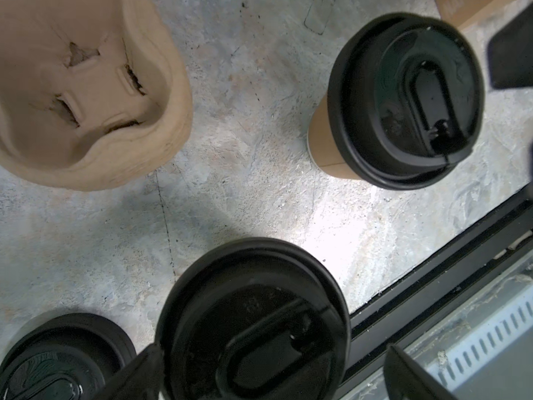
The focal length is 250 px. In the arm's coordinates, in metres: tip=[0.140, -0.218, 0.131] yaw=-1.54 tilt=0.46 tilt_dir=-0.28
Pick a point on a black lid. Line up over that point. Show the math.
Black lid: at (396, 103)
Going straight down, the gripper lands at: (268, 349)
Error right in the picture ≈ 0.065 m
Error up in the picture ≈ 0.100 m
Picture right, in the arm's axes = (cos(yaw), sin(yaw)) = (cos(-1.54), sin(-1.54)) = (0.031, -1.000)
Picture up, in the arm's axes = (-sin(yaw), cos(yaw)) = (1.000, 0.031)
Move = error right × picture right + error up × picture up = 0.065 × (0.031, -1.000) + 0.100 × (1.000, 0.031) = (0.102, -0.062) m
Goal = tip + move = (0.140, -0.218) + (0.102, -0.062) = (0.242, -0.280) m
Length of the move = √(0.102² + (-0.062)²) = 0.119 m
Lined up to begin with (within 0.02 m)? 0.119 ≥ 0.02, so no
